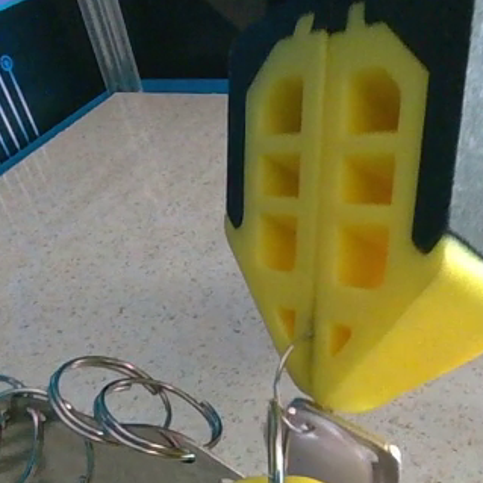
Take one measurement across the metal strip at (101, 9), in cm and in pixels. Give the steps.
Real size ≈ 5.1 cm
Opposite edges: (83, 15), (119, 5)
Apparent size = √((119 − 83)² + (15 − 5)²) = 37 px
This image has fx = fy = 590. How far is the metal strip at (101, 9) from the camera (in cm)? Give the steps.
Depth = focal length × real size ÷ apparent size = 590 × 5.1 ÷ 37 = 81.3 cm
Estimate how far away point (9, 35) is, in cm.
70.0
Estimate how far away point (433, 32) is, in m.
0.080
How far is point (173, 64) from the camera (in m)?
0.831
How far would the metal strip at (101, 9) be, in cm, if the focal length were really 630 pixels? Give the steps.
Depth = focal length × real size ÷ apparent size = 630 × 5.1 ÷ 37 = 86.8 cm
